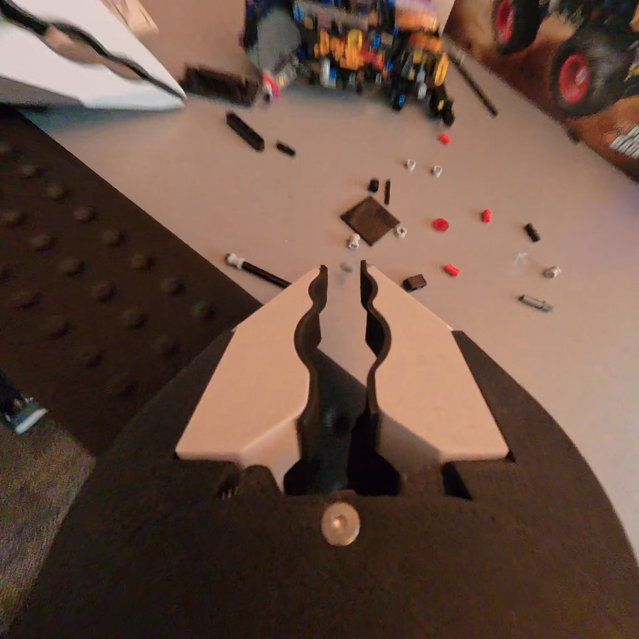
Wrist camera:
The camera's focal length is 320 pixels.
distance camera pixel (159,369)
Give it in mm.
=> About 158 millimeters
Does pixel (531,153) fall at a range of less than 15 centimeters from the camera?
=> No
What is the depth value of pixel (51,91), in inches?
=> About 7.6 inches
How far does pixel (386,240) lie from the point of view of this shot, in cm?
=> About 22.5 centimeters
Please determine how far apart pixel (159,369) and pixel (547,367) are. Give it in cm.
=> About 22.8 centimeters
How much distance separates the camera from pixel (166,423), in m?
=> About 0.072 meters
